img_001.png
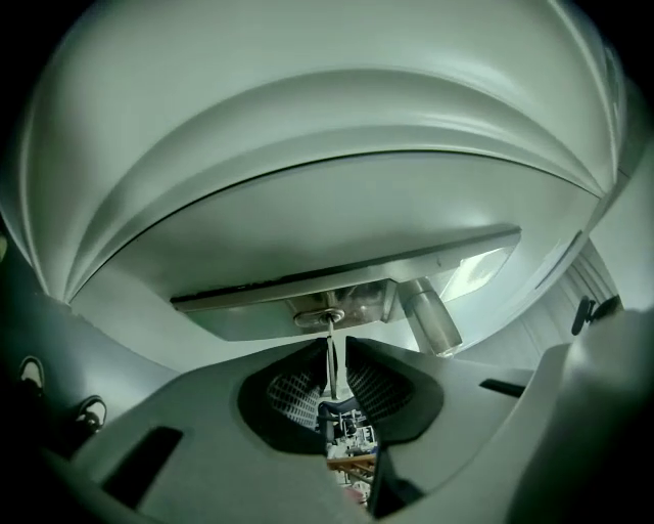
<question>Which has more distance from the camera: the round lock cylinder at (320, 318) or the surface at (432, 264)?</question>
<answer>The round lock cylinder at (320, 318).</answer>
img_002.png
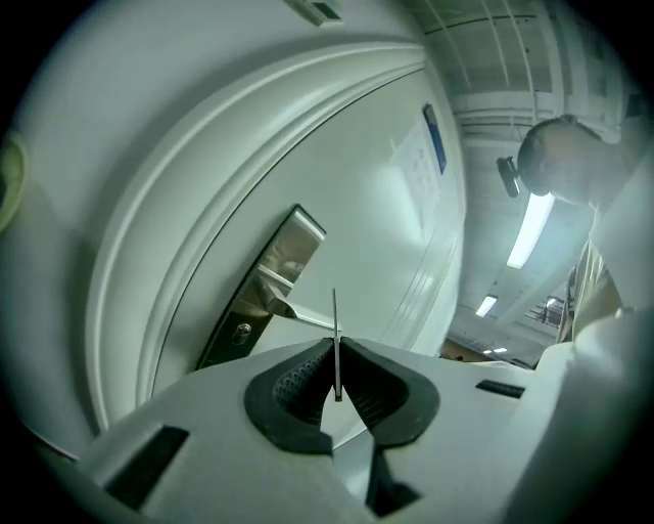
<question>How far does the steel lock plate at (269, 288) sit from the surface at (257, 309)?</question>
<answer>Roughly 42 mm.</answer>
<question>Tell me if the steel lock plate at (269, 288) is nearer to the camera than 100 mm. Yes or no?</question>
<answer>No.</answer>
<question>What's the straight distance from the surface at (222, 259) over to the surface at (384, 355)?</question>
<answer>Roughly 203 mm.</answer>
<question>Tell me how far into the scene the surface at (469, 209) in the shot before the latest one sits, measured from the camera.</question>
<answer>Roughly 76 mm.</answer>
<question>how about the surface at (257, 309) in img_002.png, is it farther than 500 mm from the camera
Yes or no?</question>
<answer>No.</answer>
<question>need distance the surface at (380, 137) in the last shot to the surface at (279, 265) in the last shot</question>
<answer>Roughly 343 mm.</answer>
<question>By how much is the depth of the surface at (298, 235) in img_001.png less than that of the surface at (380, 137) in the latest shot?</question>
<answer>205 mm.</answer>
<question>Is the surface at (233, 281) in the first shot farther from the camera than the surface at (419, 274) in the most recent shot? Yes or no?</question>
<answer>No.</answer>
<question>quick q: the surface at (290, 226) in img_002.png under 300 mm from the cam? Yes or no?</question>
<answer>Yes.</answer>
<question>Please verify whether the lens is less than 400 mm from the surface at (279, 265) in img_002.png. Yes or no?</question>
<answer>Yes.</answer>
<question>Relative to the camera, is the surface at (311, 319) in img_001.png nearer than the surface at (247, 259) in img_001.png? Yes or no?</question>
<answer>No.</answer>
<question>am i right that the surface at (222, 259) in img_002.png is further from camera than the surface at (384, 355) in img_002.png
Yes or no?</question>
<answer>Yes.</answer>
